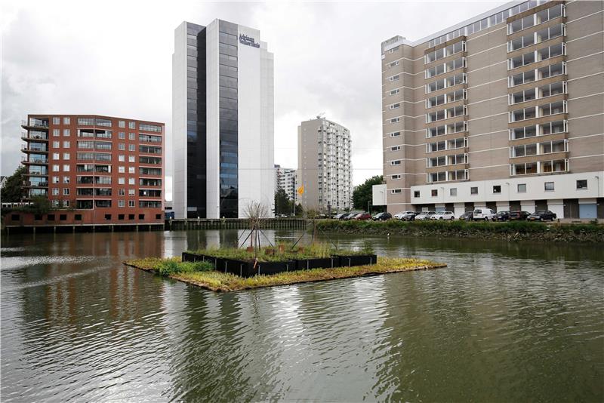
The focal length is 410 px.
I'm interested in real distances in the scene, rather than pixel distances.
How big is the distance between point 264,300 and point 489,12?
2981 inches

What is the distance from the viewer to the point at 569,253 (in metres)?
31.4

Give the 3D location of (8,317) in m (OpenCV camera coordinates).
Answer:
(-8.85, 3.50, 12.48)

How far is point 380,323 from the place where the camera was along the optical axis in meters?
11.4

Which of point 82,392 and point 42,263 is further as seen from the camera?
point 42,263

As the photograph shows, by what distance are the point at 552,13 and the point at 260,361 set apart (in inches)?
2851

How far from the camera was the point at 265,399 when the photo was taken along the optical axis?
688 cm

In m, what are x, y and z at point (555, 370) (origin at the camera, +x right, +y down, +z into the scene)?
(4.91, 3.27, 8.02)

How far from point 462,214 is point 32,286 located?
64476 mm

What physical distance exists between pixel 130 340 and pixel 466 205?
233ft

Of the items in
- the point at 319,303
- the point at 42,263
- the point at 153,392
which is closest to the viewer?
the point at 153,392

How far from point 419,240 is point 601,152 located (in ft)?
96.0

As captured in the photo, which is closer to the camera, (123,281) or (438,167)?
(123,281)

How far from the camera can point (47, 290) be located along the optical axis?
659 inches

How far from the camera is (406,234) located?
187ft

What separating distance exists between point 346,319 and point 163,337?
500 centimetres

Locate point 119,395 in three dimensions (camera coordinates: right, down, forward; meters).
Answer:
(-3.09, 3.30, 7.01)

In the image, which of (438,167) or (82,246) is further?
(438,167)

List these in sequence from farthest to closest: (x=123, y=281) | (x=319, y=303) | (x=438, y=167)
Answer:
(x=438, y=167) → (x=123, y=281) → (x=319, y=303)

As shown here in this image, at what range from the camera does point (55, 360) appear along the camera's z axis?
28.5 feet

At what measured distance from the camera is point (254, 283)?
16.6 meters

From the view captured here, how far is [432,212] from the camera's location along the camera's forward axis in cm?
7212

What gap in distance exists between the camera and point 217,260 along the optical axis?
20266 millimetres
